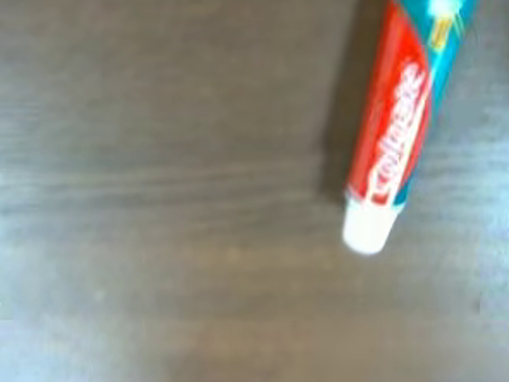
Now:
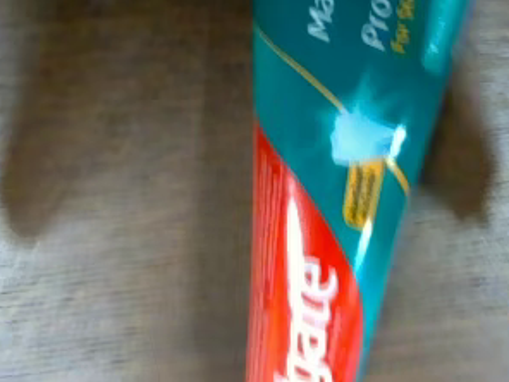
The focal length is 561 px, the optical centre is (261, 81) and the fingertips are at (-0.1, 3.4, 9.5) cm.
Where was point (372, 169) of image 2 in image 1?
[446, 20]
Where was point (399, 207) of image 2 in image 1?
[455, 43]
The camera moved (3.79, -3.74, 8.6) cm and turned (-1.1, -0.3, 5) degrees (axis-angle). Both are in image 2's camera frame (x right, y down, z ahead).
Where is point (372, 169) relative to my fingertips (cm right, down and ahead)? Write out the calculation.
In image 1: (446, 20)
Lens distortion: small
Without the rotation = (446, 20) rotated by (1.1, 0.3, -5) degrees = (443, -7)
Disparity in y = -7 - 169 = -176 px
Pixels from centre = -7 - 81 = -88 px
Depth = (focal length · move down - pixels from centre · move ahead) / disparity = (561 · (-3.74) - (-88) · 8.6) / (-176) = (-2098.14 - (-756.8)) / (-176) = -1341.34 / (-176) = 7.6 cm
Right of the camera = (x - centre x) · depth / focal length = (372 - 261) · 7.6 / 561 = 1.5 cm
Down from the camera = (y - centre y) · depth / focal length = (169 - 81) · 7.6 / 561 = 1.2 cm
Offset = (right, down, depth) - fingertips = (1.5, 1.2, 7.6) - (-0.1, 3.4, 9.5) = (1.6, -2.2, -1.9) cm
If I closed now, would that point be between the fingertips? no
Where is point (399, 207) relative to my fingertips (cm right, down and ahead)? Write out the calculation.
In image 1: (455, 43)
Lens distortion: small
Without the rotation = (455, 43) rotated by (1.1, 0.3, -5) degrees = (454, 15)
Disparity in y = 15 - 207 = -192 px
Pixels from centre = 15 - 81 = -66 px
Depth = (focal length · move down - pixels from centre · move ahead) / disparity = (561 · (-3.74) - (-66) · 8.6) / (-192) = (-2098.14 - (-567.6)) / (-192) = -1530.54 / (-192) = 8.0 cm
Right of the camera = (x - centre x) · depth / focal length = (399 - 261) · 8.0 / 561 = 2.0 cm
Down from the camera = (y - centre y) · depth / focal length = (207 - 81) · 8.0 / 561 = 1.8 cm
Offset = (right, down, depth) - fingertips = (2.0, 1.8, 8.0) - (-0.1, 3.4, 9.5) = (2.1, -1.6, -1.5) cm
If I closed now, would that point be between the fingertips? no
